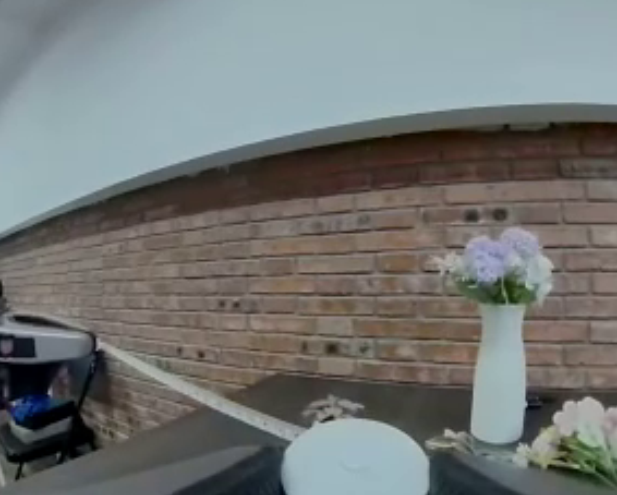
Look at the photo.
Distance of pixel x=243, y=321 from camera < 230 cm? yep
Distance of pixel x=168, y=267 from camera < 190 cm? yep
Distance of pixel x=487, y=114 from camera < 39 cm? nope
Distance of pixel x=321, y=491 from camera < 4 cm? nope
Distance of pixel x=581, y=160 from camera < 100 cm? yep
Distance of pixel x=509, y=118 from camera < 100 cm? yep
